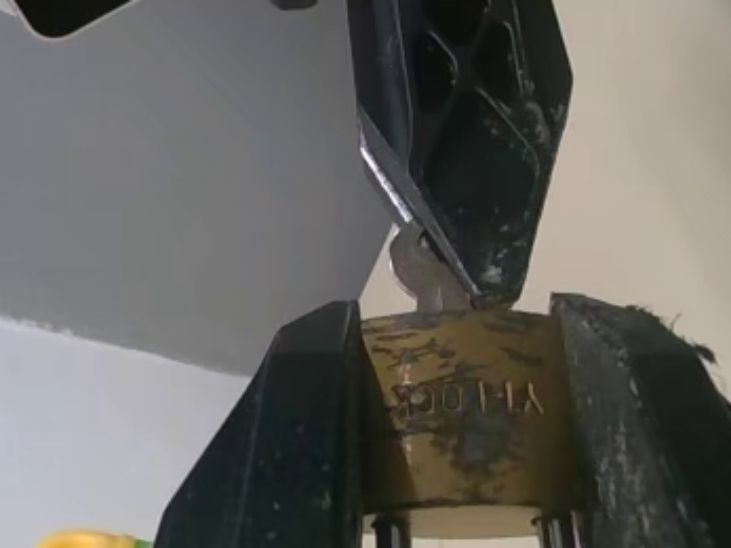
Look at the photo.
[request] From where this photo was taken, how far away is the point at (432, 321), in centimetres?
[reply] 9.5
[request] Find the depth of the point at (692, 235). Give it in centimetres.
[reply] 26.2
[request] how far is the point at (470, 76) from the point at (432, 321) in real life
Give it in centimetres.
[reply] 3.0
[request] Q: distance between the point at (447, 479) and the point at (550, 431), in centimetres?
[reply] 1.2
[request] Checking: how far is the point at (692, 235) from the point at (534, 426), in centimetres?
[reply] 19.6
